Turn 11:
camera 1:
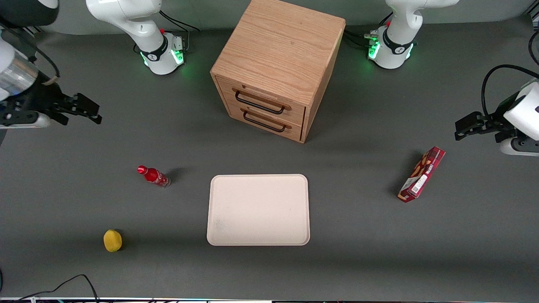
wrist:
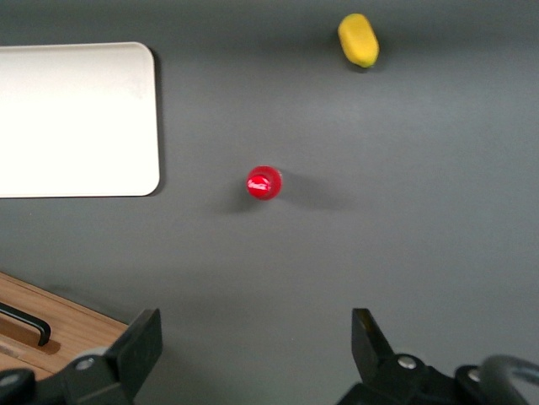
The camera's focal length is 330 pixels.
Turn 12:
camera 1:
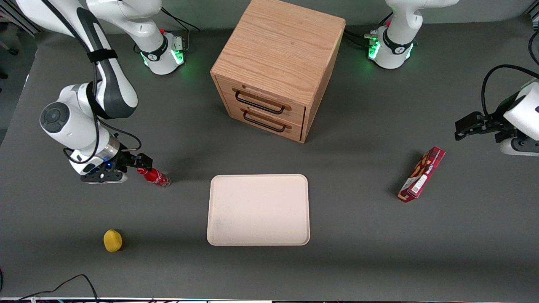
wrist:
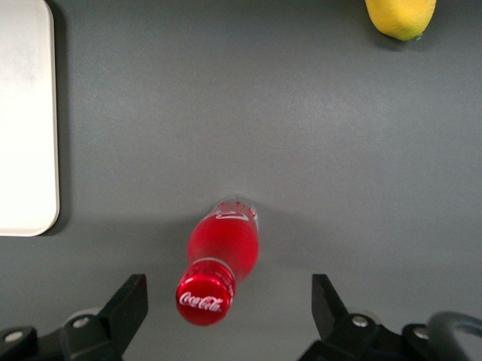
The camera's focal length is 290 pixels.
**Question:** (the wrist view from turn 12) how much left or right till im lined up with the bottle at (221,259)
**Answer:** left by 0.3 cm

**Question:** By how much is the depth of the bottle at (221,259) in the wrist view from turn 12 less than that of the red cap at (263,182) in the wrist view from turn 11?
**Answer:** 32.4 cm

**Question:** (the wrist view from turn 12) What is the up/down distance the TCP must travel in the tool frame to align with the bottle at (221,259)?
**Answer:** up by 0.9 cm

